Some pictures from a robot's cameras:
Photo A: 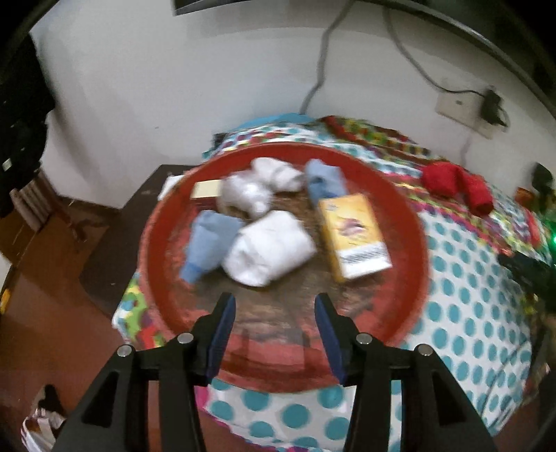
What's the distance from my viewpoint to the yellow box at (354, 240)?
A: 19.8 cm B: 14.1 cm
A
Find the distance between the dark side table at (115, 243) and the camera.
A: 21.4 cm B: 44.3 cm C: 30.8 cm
B
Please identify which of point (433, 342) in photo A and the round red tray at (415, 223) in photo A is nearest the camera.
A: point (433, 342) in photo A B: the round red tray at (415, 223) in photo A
A
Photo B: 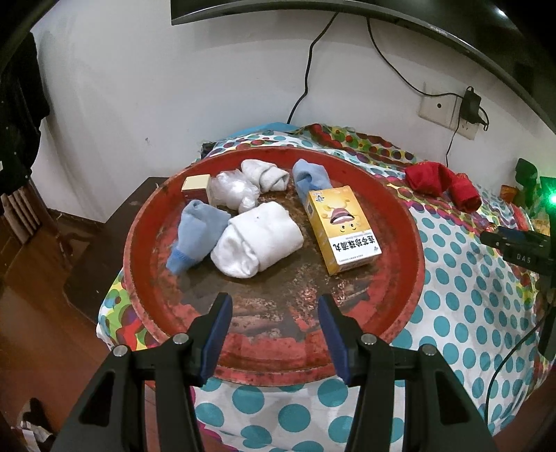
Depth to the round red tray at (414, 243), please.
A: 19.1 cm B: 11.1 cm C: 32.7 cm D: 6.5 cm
A
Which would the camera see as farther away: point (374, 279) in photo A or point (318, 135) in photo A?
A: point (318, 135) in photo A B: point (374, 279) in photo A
A
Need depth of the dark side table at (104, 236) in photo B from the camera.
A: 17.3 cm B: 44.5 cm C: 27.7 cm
B
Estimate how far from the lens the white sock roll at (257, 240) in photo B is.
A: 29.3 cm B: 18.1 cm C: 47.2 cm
B
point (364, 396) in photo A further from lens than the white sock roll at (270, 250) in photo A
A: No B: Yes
A
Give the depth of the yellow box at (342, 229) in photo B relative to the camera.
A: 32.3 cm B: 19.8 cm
B
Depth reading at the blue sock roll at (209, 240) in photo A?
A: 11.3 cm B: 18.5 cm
B
